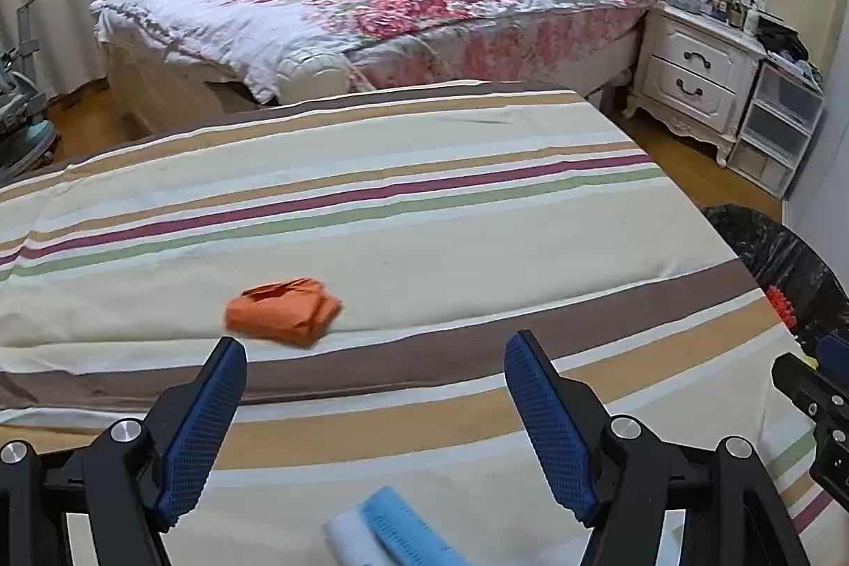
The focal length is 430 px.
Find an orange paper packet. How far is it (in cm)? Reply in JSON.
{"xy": [296, 311], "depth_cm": 21.3}
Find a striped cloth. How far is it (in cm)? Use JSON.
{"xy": [464, 215], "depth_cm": 27.6}
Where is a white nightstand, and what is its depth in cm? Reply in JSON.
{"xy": [697, 66], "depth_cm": 127.0}
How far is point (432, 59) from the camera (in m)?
0.67
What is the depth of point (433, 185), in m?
0.30
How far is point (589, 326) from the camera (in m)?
0.21
